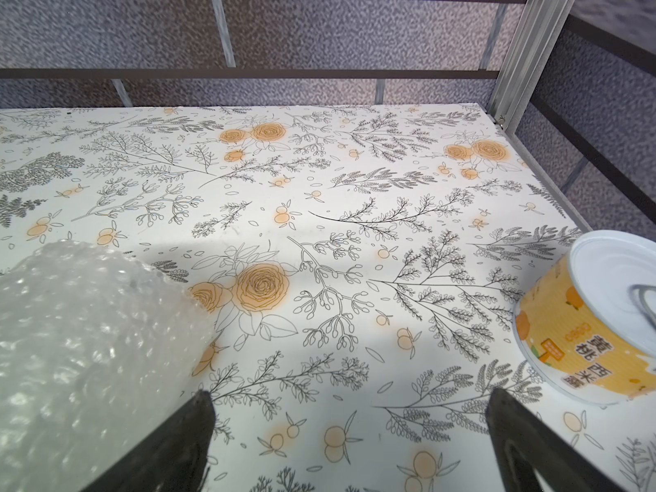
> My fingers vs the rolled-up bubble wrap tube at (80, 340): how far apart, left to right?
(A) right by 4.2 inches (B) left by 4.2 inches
B
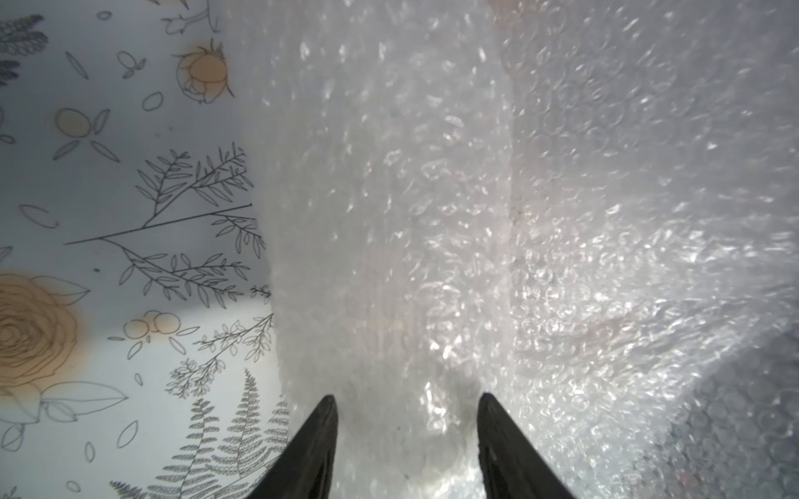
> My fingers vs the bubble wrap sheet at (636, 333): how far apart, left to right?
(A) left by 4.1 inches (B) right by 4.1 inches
B
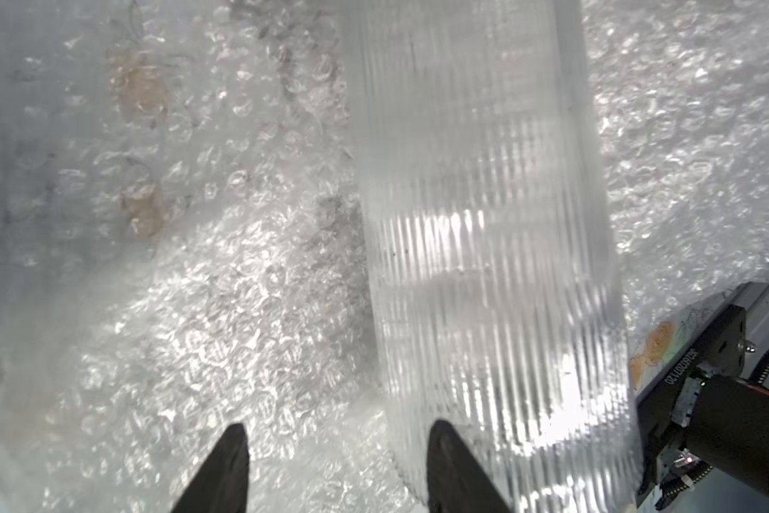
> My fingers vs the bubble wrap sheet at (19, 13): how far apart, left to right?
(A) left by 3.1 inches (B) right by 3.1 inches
A
